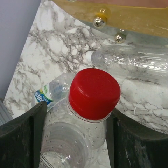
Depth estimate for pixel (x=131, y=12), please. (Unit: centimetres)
19.3 cm.

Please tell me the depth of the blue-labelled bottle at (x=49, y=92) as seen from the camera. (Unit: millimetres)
411 mm.

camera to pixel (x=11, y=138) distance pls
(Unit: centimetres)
7.1 cm.

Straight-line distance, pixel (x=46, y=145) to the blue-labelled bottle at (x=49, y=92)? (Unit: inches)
11.7 in.

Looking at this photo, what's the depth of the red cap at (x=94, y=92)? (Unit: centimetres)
10.1 cm.

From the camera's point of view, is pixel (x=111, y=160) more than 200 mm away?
No.

